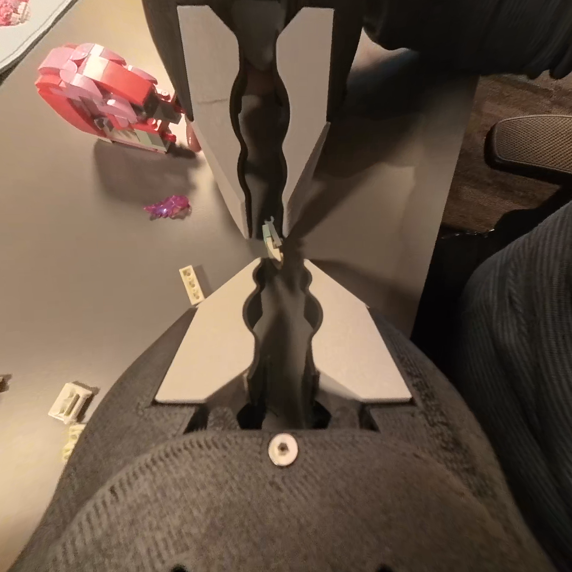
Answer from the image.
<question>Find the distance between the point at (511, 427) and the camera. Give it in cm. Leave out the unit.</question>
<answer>16.4</answer>
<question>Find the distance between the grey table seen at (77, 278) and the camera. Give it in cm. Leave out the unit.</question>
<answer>14.7</answer>
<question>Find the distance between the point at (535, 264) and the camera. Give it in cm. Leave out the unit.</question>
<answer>17.3</answer>
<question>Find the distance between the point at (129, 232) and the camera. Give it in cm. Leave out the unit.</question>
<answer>15.7</answer>
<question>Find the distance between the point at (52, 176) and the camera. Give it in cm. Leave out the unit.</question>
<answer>16.6</answer>
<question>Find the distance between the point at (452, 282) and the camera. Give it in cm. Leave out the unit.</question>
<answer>25.0</answer>
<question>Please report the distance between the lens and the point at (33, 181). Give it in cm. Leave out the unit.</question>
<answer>16.4</answer>
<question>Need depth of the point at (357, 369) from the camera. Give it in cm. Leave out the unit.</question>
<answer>7.2</answer>
